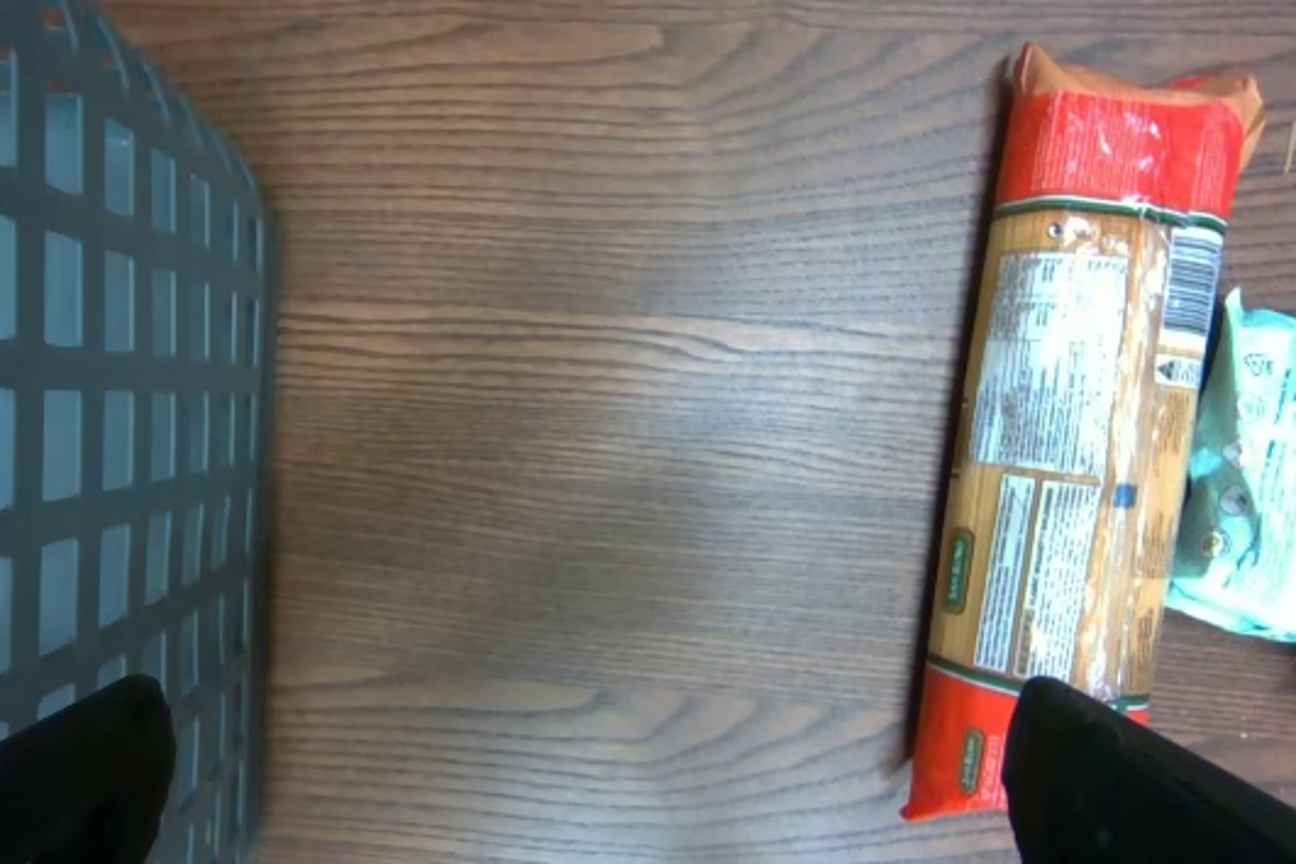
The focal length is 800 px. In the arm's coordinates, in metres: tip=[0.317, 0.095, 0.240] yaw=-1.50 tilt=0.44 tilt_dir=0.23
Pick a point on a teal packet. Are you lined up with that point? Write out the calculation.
Teal packet: pixel (1263, 552)
Where the gripper would land: (614, 510)
Offset right in the image ~ 0.242 m
Offset up in the image ~ -0.007 m
Image right, in the arm's axes = (cos(yaw), sin(yaw)) = (cos(-1.50), sin(-1.50)) = (0.071, -0.997)
Image up, in the arm's axes = (-sin(yaw), cos(yaw)) = (0.997, 0.071)
Move = offset right * image right + offset up * image up = 0.242 * (0.071, -0.997) + (-0.007) * (0.997, 0.071) = (0.010, -0.242) m
Goal = tip + move = (0.317, 0.095) + (0.010, -0.242) = (0.327, -0.147) m
Distance to move = sqrt(0.010**2 + (-0.242)**2) = 0.242 m
Lined up (within 0.02 m)? 0.242 >= 0.02, so no
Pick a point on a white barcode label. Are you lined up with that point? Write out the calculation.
White barcode label: pixel (1197, 242)
Where the gripper would land: (614, 510)
Offset right in the image ~ 0.213 m
Offset up in the image ~ 0.106 m
Image right, in the arm's axes = (cos(yaw), sin(yaw)) = (cos(-1.50), sin(-1.50)) = (0.071, -0.997)
Image up, in the arm's axes = (-sin(yaw), cos(yaw)) = (0.997, 0.071)
Move = offset right * image right + offset up * image up = 0.213 * (0.071, -0.997) + 0.106 * (0.997, 0.071) = (0.121, -0.205) m
Goal = tip + move = (0.317, 0.095) + (0.121, -0.205) = (0.438, -0.110) m
Distance to move = sqrt(0.121**2 + (-0.205)**2) = 0.238 m
Lined up (within 0.02 m)? 0.238 >= 0.02, so no
